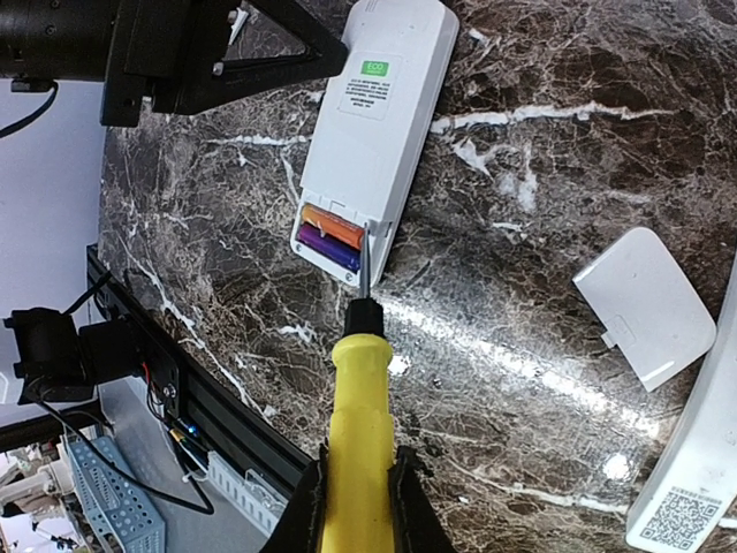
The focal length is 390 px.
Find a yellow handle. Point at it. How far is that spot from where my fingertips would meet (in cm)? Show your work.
Where the fingertips would meet: pixel (359, 477), depth ~ 9.4 cm
Yellow handle: pixel (362, 425), depth ~ 9.2 cm
Forward = object depth - fingertip depth = 9.2 - 9.4 = -0.2 cm
Right of the fingertips ~ 0.1 cm
Down from the fingertips ~ -1.5 cm
Total distance = sqrt(forward**2 + right**2 + down**2) = sqrt((-0.2)**2 + 0.1**2 + (-1.5)**2) = 1.5 cm
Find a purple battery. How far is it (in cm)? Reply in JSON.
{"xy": [326, 244], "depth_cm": 19.1}
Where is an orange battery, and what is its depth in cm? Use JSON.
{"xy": [318, 218], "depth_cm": 19.1}
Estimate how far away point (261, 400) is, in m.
0.265
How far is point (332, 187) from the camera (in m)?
0.182
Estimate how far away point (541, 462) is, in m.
0.153
